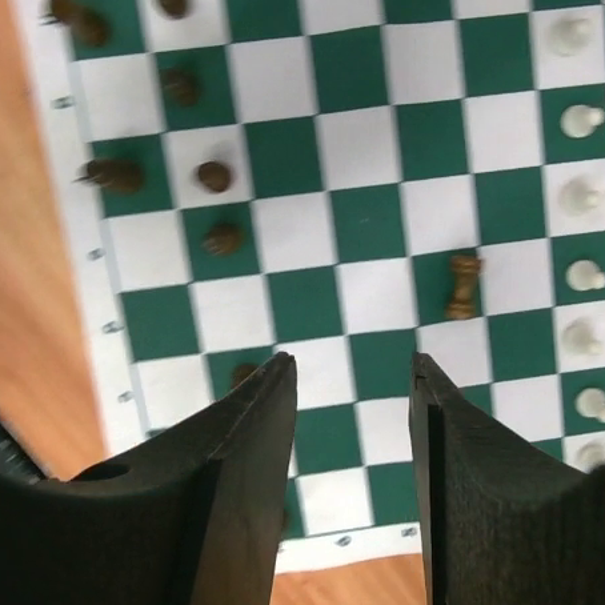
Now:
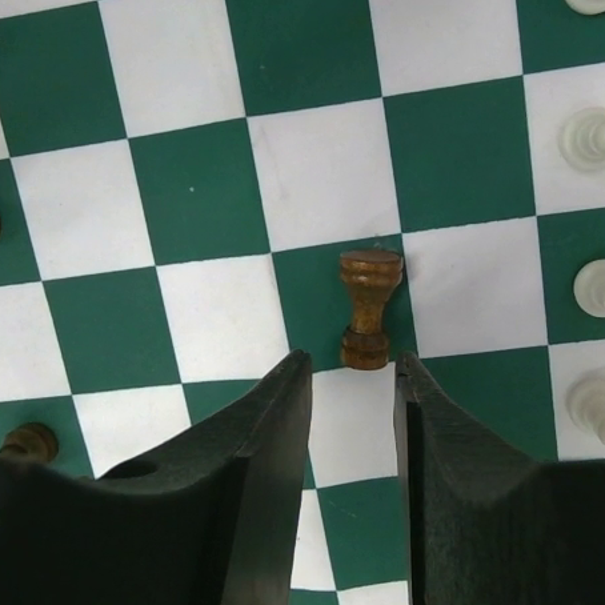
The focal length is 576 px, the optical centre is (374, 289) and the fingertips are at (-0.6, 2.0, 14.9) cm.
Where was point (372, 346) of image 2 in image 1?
[467, 306]
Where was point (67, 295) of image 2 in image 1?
[279, 282]
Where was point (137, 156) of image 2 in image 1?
[332, 201]
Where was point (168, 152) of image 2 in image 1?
[350, 199]
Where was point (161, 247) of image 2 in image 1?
[342, 253]
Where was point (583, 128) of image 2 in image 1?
[573, 193]
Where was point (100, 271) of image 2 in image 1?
[302, 267]
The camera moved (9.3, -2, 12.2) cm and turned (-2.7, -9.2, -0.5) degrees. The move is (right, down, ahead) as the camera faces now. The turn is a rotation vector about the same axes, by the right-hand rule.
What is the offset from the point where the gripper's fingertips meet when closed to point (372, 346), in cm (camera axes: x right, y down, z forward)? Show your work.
In image 1: (467, 306)
Lens distortion: small
Without the rotation = (467, 306) rotated by (2.7, 9.2, 0.5) degrees = (565, 280)
Disparity in x = 565 - 372 = 193 px
Pixels from centre = 565 - 374 = 191 px
Depth = (focal length · move right - pixels from centre · move ahead) / disparity = (576 · 9.3 - 191 · 12.2) / 193 = (5356.8 - 2330.2) / 193 = 3026.6 / 193 = 15.7 cm
Right of the camera = (x - centre x) · depth / focal length = (372 - 374) · 15.7 / 576 = -0.1 cm
Down from the camera = (y - centre y) · depth / focal length = (346 - 289) · 15.7 / 576 = 1.6 cm
From the fingertips = (right, down, depth) - fingertips = (-0.1, 1.6, 15.7) - (-0.6, 2.0, 14.9) = (0.5, -0.4, 0.8) cm
Would closing now pinch that exact spot? maybe
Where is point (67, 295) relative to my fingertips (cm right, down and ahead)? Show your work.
In image 1: (279, 282)
Lens distortion: small
Without the rotation = (279, 282) rotated by (2.7, 9.2, 0.5) degrees = (372, 255)
Disparity in x = 372 - 67 = 305 px
Pixels from centre = 372 - 374 = -2 px
Depth = (focal length · move right - pixels from centre · move ahead) / disparity = (576 · 9.3 - (-2) · 12.2) / 305 = (5356.8 - (-24.4)) / 305 = 5381.2 / 305 = 17.6 cm
Right of the camera = (x - centre x) · depth / focal length = (67 - 374) · 17.6 / 576 = -9.4 cm
Down from the camera = (y - centre y) · depth / focal length = (295 - 289) · 17.6 / 576 = 0.2 cm
From the fingertips = (right, down, depth) - fingertips = (-9.4, 0.2, 17.6) - (-0.6, 2.0, 14.9) = (-8.8, -1.8, 2.7) cm
Would closing now pinch that exact spot? no
